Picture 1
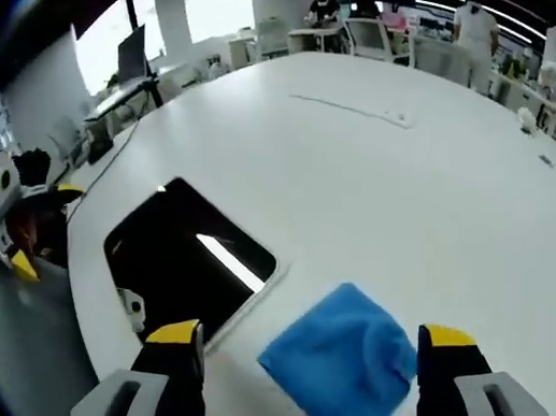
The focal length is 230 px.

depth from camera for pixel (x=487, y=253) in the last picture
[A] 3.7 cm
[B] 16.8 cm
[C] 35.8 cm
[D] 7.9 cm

[B] 16.8 cm

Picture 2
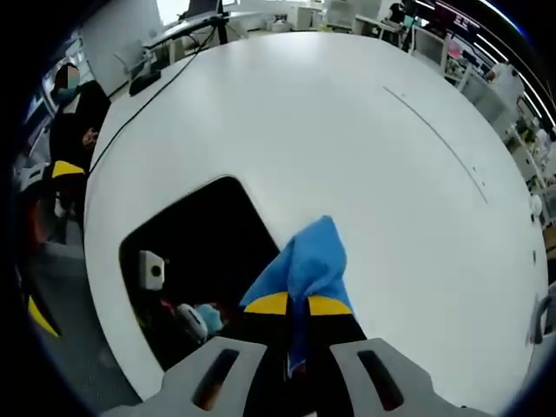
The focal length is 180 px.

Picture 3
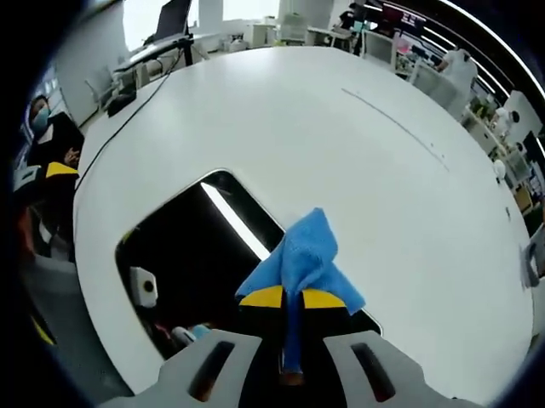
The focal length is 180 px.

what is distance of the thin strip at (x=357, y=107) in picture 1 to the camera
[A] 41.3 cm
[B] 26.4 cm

[A] 41.3 cm

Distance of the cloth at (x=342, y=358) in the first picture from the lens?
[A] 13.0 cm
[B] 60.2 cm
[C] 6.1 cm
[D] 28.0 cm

[A] 13.0 cm

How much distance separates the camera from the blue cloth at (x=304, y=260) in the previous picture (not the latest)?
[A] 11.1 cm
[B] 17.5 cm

[A] 11.1 cm

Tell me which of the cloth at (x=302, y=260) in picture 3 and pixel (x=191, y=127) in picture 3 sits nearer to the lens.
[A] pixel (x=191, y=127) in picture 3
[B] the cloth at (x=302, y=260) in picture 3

[B] the cloth at (x=302, y=260) in picture 3

